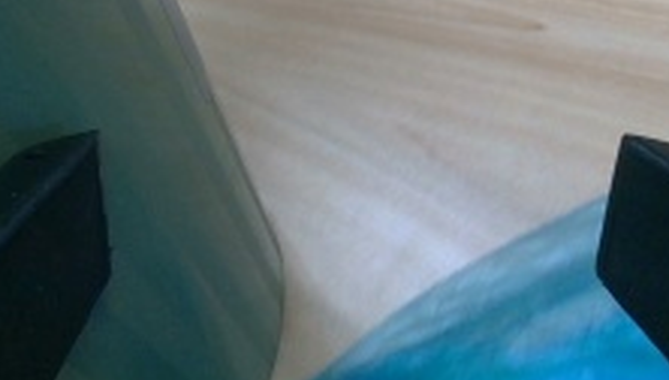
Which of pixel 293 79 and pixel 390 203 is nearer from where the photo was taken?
pixel 390 203

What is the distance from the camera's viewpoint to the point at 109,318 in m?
0.107

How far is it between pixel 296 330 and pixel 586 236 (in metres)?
0.084

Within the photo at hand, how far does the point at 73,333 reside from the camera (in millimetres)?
85

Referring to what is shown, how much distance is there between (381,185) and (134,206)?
0.116 meters

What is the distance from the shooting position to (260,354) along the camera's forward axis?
177 mm

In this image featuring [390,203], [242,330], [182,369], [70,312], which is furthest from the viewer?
[390,203]

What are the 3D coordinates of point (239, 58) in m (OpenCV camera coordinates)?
(-0.039, -0.054, 0.265)

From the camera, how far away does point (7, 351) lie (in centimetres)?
6.7

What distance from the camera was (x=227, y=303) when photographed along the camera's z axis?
0.511 feet

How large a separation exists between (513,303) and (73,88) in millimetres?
130

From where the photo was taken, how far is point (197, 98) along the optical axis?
13.3 cm

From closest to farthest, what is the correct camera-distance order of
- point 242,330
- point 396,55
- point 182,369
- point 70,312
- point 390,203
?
point 70,312
point 182,369
point 242,330
point 390,203
point 396,55

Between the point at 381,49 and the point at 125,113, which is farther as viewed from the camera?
the point at 381,49

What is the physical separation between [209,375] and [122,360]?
40mm

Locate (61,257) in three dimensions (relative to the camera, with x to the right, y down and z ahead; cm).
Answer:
(-3.4, 0.8, 8.0)

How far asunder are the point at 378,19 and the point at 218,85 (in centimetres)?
6.9

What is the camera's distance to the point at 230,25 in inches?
11.04

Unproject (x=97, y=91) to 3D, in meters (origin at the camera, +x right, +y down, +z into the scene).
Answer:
(-0.034, -0.014, 0.092)

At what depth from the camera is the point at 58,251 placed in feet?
0.257

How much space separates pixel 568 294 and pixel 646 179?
8.9cm

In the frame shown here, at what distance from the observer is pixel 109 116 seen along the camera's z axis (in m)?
0.095
